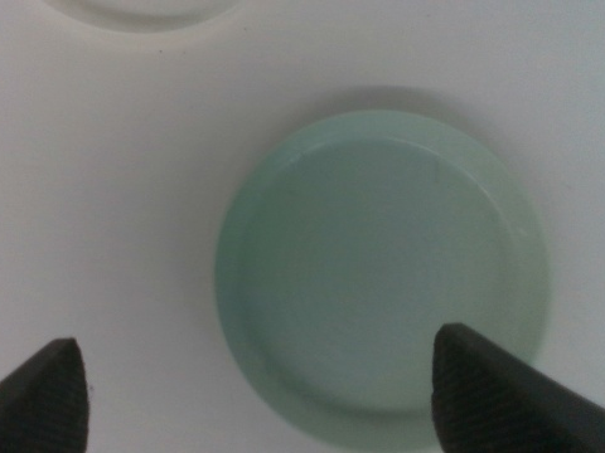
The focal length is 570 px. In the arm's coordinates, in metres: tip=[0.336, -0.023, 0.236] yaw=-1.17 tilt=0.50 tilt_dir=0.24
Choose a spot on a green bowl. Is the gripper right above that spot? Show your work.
Green bowl: pixel (259, 342)
Spot straight below the gripper: (224, 330)
Offset right in the picture ≈ 0.020 m
Offset up in the picture ≈ -0.007 m
Picture right, in the arm's axes = (cos(yaw), sin(yaw)) = (cos(-1.17), sin(-1.17)) = (0.390, -0.921)
Picture up, in the arm's axes = (-sin(yaw), cos(yaw)) = (0.921, 0.390)
Move = offset right * picture right + offset up * picture up = 0.020 * (0.390, -0.921) + (-0.007) * (0.921, 0.390) = (0.001, -0.021) m
Goal = tip + move = (0.336, -0.023) + (0.001, -0.021) = (0.337, -0.044) m
Length of the move = sqrt(0.001^2 + (-0.021)^2) = 0.021 m
Lined up (within 0.02 m)? 0.021 >= 0.02, so no
